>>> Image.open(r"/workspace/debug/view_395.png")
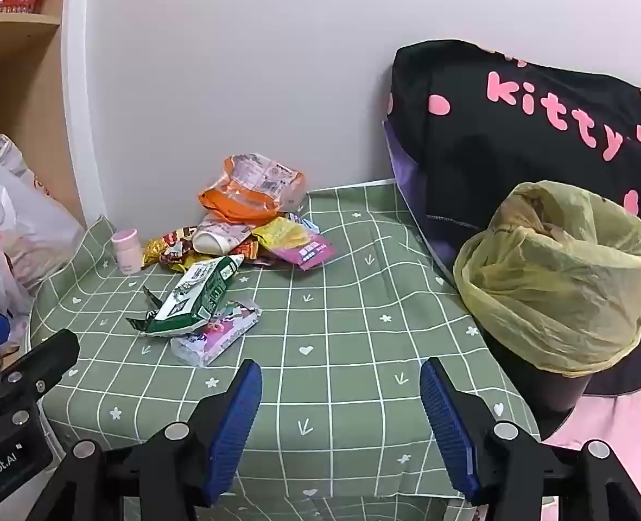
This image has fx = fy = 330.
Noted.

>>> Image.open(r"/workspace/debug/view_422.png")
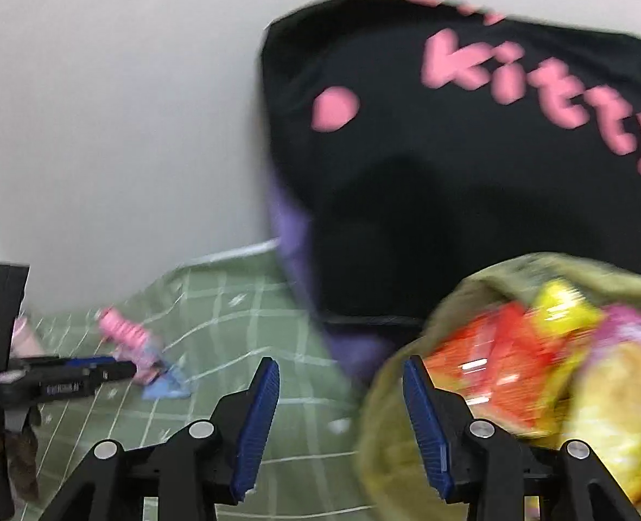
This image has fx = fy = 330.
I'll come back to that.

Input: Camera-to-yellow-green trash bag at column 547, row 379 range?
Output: 13.1 centimeters.
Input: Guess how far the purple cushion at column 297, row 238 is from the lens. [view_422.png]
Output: 30.8 centimeters.
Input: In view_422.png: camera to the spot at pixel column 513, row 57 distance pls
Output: 22.1 centimeters.
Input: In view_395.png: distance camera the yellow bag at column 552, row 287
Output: 27.3 centimeters.
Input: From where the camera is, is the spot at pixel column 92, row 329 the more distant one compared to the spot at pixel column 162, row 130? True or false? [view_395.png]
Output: False.
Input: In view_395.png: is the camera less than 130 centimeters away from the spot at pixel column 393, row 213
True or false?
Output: True.
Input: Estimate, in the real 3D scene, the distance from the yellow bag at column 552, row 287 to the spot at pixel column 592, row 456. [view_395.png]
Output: 27.9 centimeters.
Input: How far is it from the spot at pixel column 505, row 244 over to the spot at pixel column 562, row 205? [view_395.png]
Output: 11.8 centimeters.
